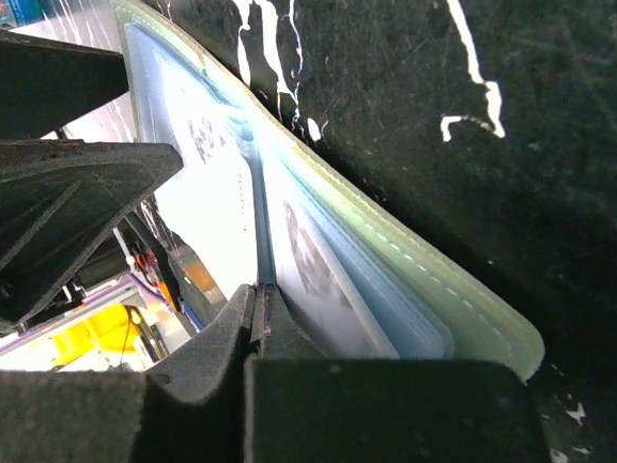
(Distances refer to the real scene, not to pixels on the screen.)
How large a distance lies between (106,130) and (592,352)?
1.011 feet

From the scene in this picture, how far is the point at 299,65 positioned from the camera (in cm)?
8.9

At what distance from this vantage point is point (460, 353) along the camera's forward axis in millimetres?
80

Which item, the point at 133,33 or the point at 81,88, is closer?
the point at 133,33

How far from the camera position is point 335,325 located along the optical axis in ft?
0.348

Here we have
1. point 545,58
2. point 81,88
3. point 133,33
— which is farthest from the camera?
point 81,88

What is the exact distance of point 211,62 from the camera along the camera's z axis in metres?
0.116

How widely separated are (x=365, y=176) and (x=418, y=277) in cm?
2.1

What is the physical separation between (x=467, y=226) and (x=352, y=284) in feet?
0.092

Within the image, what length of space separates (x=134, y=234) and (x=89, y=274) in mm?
55

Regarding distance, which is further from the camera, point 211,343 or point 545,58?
point 211,343

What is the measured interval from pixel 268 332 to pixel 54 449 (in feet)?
0.227

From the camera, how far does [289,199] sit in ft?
0.338

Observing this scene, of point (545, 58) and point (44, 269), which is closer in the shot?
point (545, 58)

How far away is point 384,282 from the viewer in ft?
0.275

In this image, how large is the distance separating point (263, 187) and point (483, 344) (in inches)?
2.53

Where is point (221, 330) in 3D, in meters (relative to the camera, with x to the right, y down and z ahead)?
(-0.019, 0.021, 0.098)

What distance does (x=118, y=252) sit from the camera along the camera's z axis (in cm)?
42.0

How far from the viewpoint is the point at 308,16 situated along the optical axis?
0.266ft

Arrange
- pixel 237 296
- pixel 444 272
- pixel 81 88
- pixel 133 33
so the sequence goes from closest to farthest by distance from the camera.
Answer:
pixel 444 272 < pixel 237 296 < pixel 133 33 < pixel 81 88

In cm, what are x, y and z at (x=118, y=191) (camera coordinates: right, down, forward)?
(-6.4, -1.3, 15.1)

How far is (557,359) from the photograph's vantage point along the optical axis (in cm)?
6.9

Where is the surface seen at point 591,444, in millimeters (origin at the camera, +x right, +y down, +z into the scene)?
(42, 32, 71)
